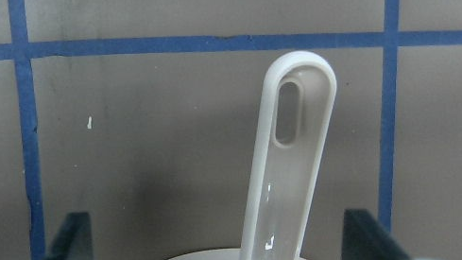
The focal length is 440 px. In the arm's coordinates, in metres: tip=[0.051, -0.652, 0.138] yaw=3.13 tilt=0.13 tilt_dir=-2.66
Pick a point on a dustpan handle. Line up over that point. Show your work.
Dustpan handle: at (287, 152)
Going straight down, the gripper lands at: (184, 138)
Error right in the picture ≈ 0.069 m
Error up in the picture ≈ -0.011 m
Picture right, in the arm's axes = (cos(yaw), sin(yaw)) = (cos(3.13), sin(3.13)) = (-1.000, 0.012)
Picture up, in the arm's axes = (-sin(yaw), cos(yaw)) = (-0.012, -1.000)
Move = error right · picture right + error up · picture up = 0.069 · (-1.000, 0.012) + (-0.011) · (-0.012, -1.000) = (-0.069, 0.012) m
Target = tip + move = (0.051, -0.652) + (-0.069, 0.012) = (-0.018, -0.640) m
Distance to move = √((-0.069)² + 0.012²) = 0.070 m
Lined up already (within 0.02 m)? 0.070 ≥ 0.02, so no
